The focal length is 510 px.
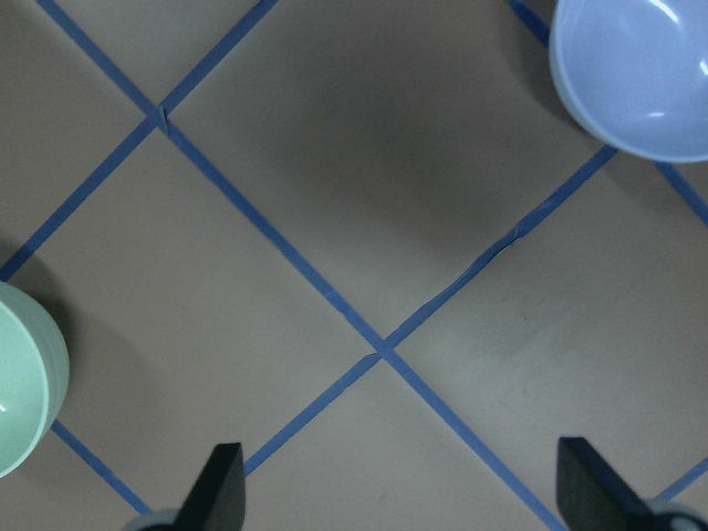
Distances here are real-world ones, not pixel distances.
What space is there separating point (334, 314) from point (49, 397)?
0.659 feet

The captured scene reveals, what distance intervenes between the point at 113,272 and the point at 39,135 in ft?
0.368

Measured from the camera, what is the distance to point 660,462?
1.290 ft

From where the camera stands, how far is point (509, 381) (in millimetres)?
387

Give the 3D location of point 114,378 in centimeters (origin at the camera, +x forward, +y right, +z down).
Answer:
(39.8, -18.8, 8.7)

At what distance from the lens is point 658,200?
0.365 metres

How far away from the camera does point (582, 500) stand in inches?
5.07

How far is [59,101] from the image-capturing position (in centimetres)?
36.8

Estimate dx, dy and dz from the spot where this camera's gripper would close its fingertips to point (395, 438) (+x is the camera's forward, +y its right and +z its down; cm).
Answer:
(23.6, 1.7, 7.5)

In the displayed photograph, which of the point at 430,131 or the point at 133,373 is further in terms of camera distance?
the point at 133,373

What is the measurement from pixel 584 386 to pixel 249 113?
31.9 cm

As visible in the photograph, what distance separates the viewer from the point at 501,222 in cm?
37.0

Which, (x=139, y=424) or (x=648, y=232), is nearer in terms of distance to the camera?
(x=648, y=232)

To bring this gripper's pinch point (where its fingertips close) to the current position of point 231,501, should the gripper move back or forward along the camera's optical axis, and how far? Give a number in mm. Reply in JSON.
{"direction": "back", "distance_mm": 29}

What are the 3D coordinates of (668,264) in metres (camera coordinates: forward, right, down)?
(0.372, 0.226, -0.002)

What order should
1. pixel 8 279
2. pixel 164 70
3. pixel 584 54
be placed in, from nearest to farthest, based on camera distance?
pixel 584 54 < pixel 164 70 < pixel 8 279

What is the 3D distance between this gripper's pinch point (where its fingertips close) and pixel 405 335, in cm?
22.6

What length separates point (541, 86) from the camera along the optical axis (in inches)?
13.96

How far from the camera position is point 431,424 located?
0.394m

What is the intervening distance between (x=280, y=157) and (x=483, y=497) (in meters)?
0.303

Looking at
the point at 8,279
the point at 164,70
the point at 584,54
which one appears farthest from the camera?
the point at 8,279

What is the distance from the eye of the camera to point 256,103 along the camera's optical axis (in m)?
0.364

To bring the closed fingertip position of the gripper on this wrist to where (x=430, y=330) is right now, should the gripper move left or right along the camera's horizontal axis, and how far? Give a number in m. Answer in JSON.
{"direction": "right", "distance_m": 0.043}

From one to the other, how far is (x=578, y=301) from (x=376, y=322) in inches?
5.86

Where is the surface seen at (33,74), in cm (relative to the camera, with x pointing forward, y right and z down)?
(36.7, -23.2, -13.9)

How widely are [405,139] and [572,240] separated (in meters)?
0.141
